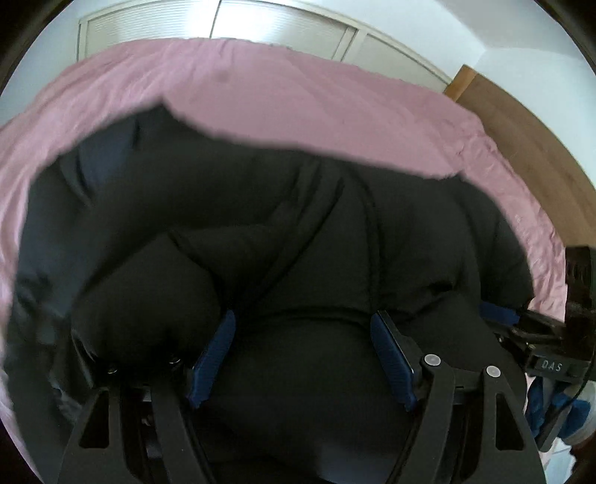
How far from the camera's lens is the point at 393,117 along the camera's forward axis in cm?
51.2

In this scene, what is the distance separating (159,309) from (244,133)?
346 mm

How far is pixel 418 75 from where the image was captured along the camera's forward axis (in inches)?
35.80

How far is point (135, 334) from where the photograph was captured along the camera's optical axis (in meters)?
0.062

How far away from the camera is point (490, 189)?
0.507 metres

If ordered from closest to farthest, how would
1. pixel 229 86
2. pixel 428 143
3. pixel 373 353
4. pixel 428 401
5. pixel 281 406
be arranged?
pixel 428 401, pixel 281 406, pixel 373 353, pixel 229 86, pixel 428 143

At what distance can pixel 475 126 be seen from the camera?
2.187ft

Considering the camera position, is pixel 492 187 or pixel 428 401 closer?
pixel 428 401

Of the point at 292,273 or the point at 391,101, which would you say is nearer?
the point at 292,273

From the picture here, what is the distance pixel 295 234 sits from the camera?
11.9 centimetres

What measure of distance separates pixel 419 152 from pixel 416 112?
0.332m

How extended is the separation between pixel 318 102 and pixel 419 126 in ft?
1.099

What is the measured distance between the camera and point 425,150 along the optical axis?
468mm

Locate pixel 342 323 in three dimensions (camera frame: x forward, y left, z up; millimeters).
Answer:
(110, -20, -35)

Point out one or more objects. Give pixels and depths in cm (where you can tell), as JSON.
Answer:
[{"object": "wooden headboard", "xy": [522, 123]}, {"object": "bulky black padded jacket", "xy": [298, 231], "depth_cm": 12.0}, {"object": "pink bed", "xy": [298, 93], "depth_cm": 46.2}]

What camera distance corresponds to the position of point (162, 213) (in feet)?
0.321

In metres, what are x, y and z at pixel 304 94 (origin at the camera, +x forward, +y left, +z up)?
(0.467, -0.004, 0.388)

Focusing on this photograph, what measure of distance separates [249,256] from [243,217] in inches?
0.95
